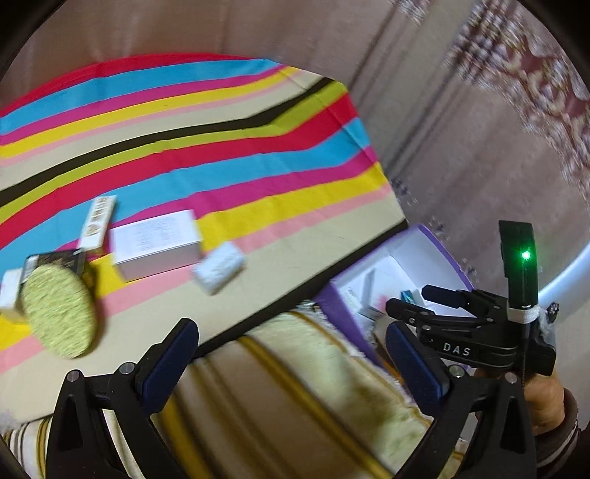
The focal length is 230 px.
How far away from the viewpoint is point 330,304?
0.248 meters

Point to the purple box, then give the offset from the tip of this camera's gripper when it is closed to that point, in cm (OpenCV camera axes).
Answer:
(342, 313), offset (5.6, 3.2, 10.4)

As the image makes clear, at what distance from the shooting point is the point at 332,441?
0.329 ft

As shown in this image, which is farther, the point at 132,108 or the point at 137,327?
the point at 132,108

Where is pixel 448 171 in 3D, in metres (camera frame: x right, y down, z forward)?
(0.667, -0.342, 0.742)

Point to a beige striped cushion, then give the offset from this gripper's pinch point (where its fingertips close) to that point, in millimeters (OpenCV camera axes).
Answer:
[295, 397], offset (3, 61, -4)

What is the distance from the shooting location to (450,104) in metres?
0.589

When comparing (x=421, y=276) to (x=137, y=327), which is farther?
(x=421, y=276)

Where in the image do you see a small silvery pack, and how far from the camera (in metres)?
[219,266], 0.187 metres

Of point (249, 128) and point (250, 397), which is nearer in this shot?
point (250, 397)

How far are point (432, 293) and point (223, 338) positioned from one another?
0.234 meters

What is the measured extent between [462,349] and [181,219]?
10.00 inches

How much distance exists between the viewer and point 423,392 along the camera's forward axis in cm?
6.1

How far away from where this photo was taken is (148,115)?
1.106 ft

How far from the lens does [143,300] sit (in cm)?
16.8

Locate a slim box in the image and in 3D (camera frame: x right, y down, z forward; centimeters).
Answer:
(98, 220), at (-20.6, -3.4, 17.4)

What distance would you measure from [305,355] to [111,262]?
0.203 metres

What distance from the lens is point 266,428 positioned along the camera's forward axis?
0.106 meters

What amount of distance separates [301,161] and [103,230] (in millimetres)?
341

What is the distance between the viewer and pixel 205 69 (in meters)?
0.405

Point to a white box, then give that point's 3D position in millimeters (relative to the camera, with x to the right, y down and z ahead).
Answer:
(157, 243), at (-114, -8, 168)

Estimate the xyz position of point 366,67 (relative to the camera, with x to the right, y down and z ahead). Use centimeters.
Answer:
(21.5, -53.0, 45.7)
